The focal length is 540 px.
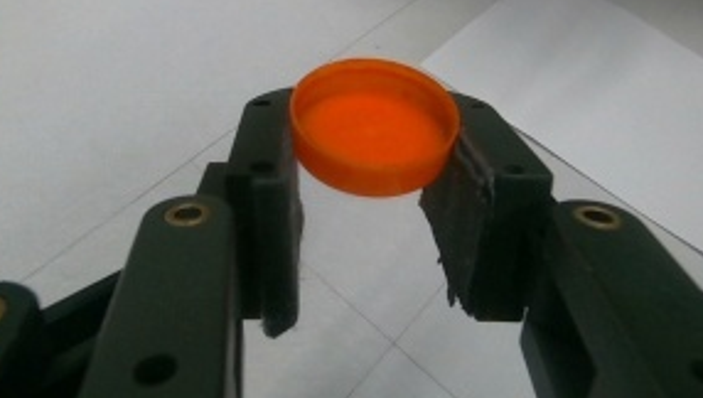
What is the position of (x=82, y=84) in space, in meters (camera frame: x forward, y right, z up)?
(0.197, -0.103, 0.044)

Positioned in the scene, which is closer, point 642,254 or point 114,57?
point 642,254

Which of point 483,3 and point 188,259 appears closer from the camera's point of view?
point 188,259

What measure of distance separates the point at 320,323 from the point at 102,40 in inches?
5.74

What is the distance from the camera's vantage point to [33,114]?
0.613 ft

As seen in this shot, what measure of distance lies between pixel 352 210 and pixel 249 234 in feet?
0.324

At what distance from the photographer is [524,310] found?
93mm

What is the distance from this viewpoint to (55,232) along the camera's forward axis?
164mm

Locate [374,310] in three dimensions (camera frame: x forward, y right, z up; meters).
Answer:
(0.164, 0.007, -0.034)

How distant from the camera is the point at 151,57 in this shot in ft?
0.684

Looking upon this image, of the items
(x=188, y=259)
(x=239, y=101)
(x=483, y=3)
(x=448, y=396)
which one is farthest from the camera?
(x=483, y=3)

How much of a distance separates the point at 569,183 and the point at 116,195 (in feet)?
0.523

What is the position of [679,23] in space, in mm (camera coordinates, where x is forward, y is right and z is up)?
(259, 157, 84)

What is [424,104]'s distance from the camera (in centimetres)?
10.9

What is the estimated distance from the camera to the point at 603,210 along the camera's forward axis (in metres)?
0.082

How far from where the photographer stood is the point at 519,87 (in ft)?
0.731

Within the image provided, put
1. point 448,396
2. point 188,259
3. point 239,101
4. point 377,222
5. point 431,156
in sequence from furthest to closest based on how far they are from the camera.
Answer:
point 239,101 → point 377,222 → point 448,396 → point 431,156 → point 188,259

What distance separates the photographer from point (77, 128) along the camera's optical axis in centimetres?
18.6

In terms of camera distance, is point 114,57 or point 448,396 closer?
point 448,396

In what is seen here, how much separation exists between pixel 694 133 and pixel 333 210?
152 mm

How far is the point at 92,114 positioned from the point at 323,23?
103mm

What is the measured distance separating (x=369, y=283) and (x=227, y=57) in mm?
110

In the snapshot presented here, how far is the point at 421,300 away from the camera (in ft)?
0.550
